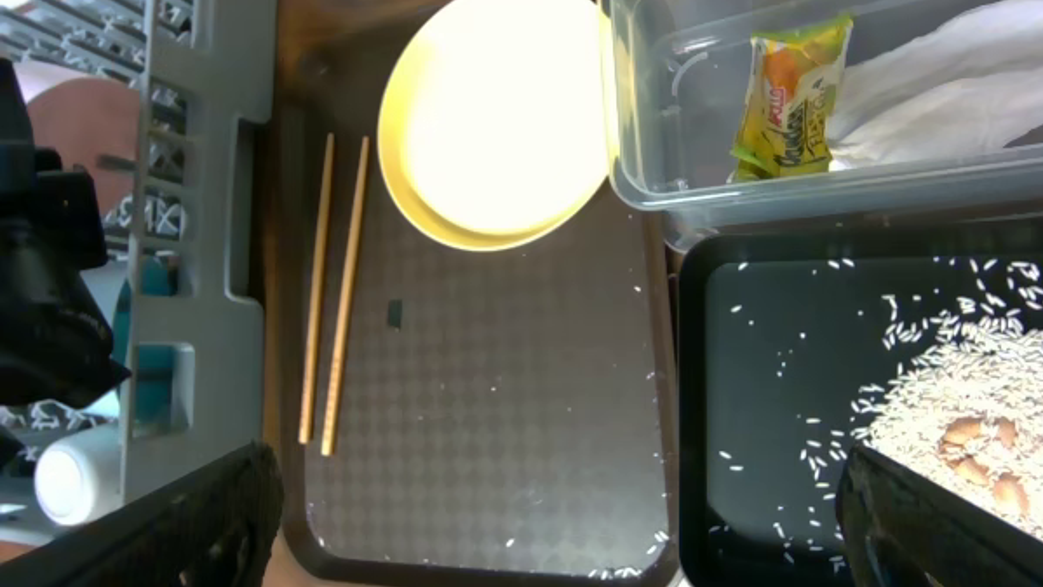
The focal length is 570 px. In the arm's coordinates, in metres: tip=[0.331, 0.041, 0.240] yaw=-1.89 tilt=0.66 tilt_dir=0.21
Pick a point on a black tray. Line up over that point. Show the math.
Black tray: at (749, 406)
Going straight down, the gripper lands at: (713, 403)
Offset right in the picture ≈ 0.021 m
Offset up in the picture ≈ -0.002 m
Picture right, in the arm's axes = (cos(yaw), sin(yaw)) = (cos(-1.89), sin(-1.89)) = (-0.314, -0.949)
Picture up, in the arm's axes = (-sin(yaw), cos(yaw)) = (0.949, -0.314)
Move = offset right · picture right + offset up · picture up = 0.021 · (-0.314, -0.949) + (-0.002) · (0.949, -0.314) = (-0.008, -0.019) m
Target = tip + move = (0.331, 0.041) + (-0.008, -0.019) = (0.323, 0.022) m
Distance to move = √((-0.008)² + (-0.019)²) = 0.021 m
Lined up before the move (within 0.02 m)? 0.021 ≥ 0.02, so no
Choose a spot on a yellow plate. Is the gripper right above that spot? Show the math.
Yellow plate: at (493, 143)
Going straight down, the gripper lands at: (713, 403)
Offset right in the picture ≈ -0.141 m
Offset up in the picture ≈ 0.171 m
Picture right, in the arm's axes = (cos(yaw), sin(yaw)) = (cos(-1.89), sin(-1.89)) = (-0.314, -0.949)
Picture up, in the arm's axes = (-sin(yaw), cos(yaw)) = (0.949, -0.314)
Move = offset right · picture right + offset up · picture up = -0.141 · (-0.314, -0.949) + 0.171 · (0.949, -0.314) = (0.207, 0.080) m
Target = tip + move = (0.331, 0.041) + (0.207, 0.080) = (0.538, 0.121) m
Distance to move = √(0.207² + 0.080²) = 0.222 m
Lined up (within 0.02 m)? 0.222 ≥ 0.02, so no
